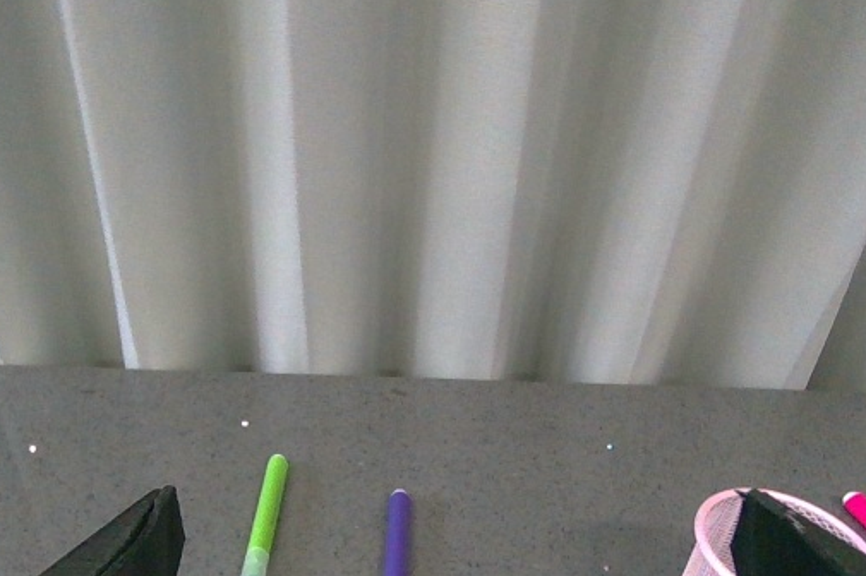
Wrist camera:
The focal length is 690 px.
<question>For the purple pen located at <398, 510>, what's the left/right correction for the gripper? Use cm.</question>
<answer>Left: 0.1 cm</answer>
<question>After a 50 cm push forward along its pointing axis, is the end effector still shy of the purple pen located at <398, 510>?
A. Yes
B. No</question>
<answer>B</answer>
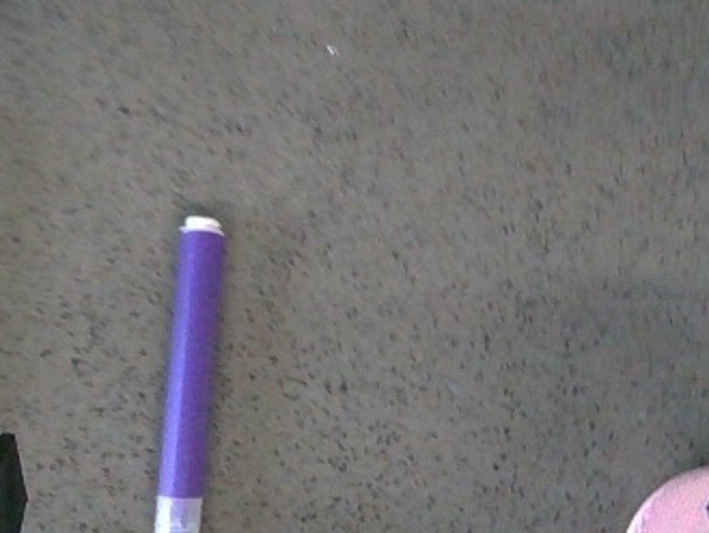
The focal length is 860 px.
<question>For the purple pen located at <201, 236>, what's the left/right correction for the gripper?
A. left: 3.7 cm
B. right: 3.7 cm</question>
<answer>A</answer>
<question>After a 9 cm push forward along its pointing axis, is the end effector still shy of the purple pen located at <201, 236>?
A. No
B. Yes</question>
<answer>B</answer>
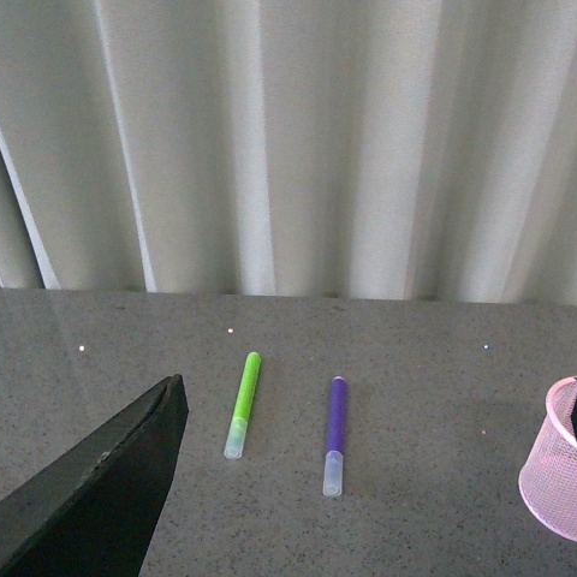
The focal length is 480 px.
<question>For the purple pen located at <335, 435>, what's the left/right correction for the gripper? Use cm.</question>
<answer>Left: 0.4 cm</answer>
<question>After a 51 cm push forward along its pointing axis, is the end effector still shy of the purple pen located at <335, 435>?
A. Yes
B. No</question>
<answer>B</answer>
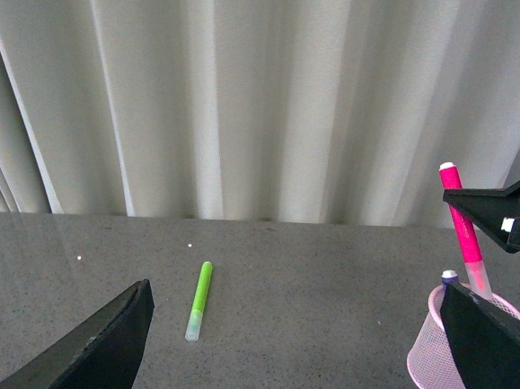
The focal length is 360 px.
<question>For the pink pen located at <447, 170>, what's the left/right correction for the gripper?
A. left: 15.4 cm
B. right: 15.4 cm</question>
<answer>B</answer>
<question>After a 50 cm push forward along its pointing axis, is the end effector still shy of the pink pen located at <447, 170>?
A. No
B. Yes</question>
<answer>A</answer>
